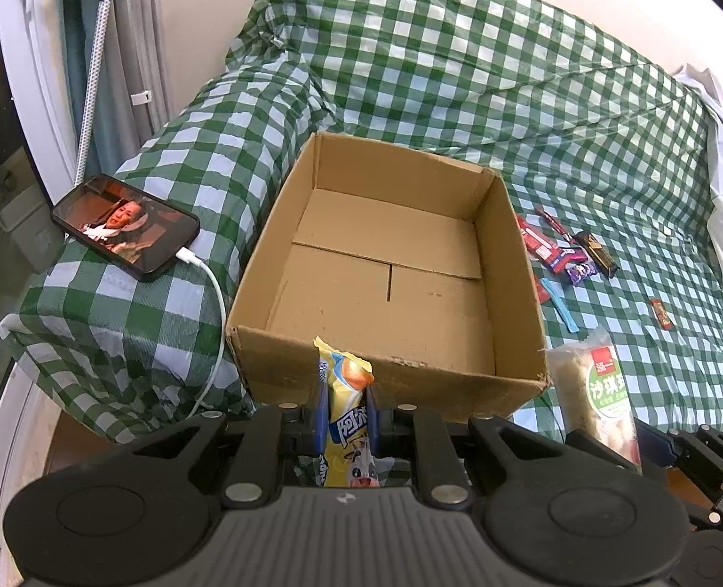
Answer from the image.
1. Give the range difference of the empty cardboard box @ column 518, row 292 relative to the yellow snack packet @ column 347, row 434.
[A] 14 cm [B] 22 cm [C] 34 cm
[B]
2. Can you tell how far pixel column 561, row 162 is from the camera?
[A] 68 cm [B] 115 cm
[A]
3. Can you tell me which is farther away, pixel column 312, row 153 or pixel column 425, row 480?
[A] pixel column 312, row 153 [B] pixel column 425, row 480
[A]
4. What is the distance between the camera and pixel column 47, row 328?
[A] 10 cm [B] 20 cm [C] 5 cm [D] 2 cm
[B]
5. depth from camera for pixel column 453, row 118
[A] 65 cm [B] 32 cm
[A]
